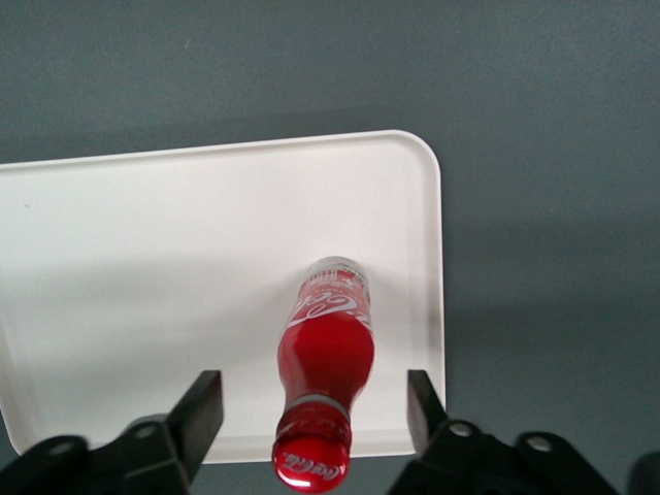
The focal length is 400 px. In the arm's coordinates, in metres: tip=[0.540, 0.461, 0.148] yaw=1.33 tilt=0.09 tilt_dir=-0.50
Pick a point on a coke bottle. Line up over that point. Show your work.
Coke bottle: at (325, 361)
Spot straight below the gripper: (315, 350)
Error right in the picture: about 0.004 m
Error up in the picture: about -0.003 m
Picture right, in the arm's axes = (cos(yaw), sin(yaw)) = (cos(1.33), sin(1.33)) = (0.238, 0.971)
Picture up, in the arm's axes = (-sin(yaw), cos(yaw)) = (-0.971, 0.238)
Move = error right * picture right + error up * picture up = 0.004 * (0.238, 0.971) + (-0.003) * (-0.971, 0.238) = (0.004, 0.003) m
New position = tip + move = (0.540, 0.461) + (0.004, 0.003) = (0.544, 0.464) m
Length of the move = sqrt(0.004^2 + 0.003^2) = 0.005 m
Lined up before the move (within 0.02 m)? 0.005 < 0.02, so yes
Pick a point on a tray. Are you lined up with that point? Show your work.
Tray: at (156, 259)
Spot straight below the gripper: (315, 350)
Error right in the picture: about -0.138 m
Error up in the picture: about 0.012 m
Picture right, in the arm's axes = (cos(yaw), sin(yaw)) = (cos(1.33), sin(1.33)) = (0.238, 0.971)
Picture up, in the arm's axes = (-sin(yaw), cos(yaw)) = (-0.971, 0.238)
Move = error right * picture right + error up * picture up = -0.138 * (0.238, 0.971) + 0.012 * (-0.971, 0.238) = (-0.044, -0.131) m
New position = tip + move = (0.540, 0.461) + (-0.044, -0.131) = (0.496, 0.330) m
Length of the move = sqrt((-0.044)^2 + (-0.131)^2) = 0.138 m
Lined up (within 0.02 m)? 0.138 >= 0.02, so no
